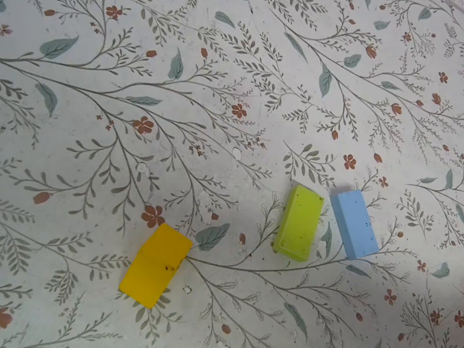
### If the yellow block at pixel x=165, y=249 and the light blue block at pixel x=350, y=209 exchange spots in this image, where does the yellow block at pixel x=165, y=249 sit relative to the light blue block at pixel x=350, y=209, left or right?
Right

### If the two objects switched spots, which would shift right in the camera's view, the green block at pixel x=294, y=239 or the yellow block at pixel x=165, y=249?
The yellow block

